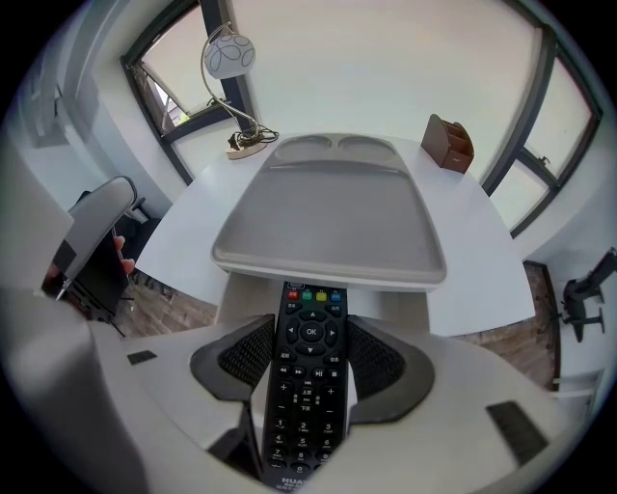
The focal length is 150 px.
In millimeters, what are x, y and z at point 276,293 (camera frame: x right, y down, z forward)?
(-40, 57, 165)

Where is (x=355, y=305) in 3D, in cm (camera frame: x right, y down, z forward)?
(4.9, 6.5, 14.9)

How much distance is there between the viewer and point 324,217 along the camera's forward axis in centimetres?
12.5

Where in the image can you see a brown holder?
(449, 143)

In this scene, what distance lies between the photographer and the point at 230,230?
125 millimetres

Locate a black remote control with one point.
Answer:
(307, 387)

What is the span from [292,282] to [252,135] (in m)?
0.535

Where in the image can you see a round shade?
(231, 52)

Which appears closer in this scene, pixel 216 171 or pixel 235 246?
pixel 235 246

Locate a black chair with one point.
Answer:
(142, 233)

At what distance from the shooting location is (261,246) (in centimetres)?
11.3

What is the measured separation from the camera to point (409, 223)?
11.4 centimetres

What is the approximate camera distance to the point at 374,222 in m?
0.118

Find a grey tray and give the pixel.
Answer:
[333, 207]

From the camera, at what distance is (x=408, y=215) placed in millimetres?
119

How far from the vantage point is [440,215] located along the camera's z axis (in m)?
0.213

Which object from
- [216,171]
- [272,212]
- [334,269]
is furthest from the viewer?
[216,171]

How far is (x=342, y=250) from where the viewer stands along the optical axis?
0.106m

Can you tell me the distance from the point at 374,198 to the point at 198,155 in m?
1.507

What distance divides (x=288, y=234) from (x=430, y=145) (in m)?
0.539

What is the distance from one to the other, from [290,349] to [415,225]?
0.478 ft

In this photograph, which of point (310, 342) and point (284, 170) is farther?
point (284, 170)
